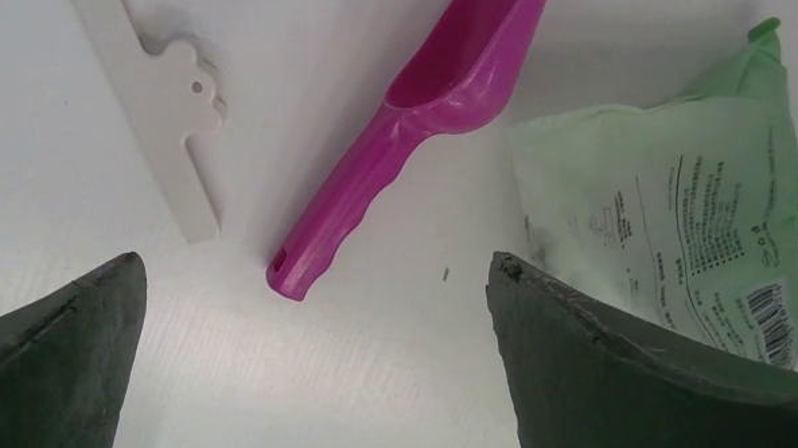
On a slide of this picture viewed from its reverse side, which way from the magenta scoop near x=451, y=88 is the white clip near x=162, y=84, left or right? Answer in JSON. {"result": "right"}
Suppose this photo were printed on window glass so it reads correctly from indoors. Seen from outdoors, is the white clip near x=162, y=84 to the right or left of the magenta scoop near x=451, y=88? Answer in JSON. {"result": "right"}
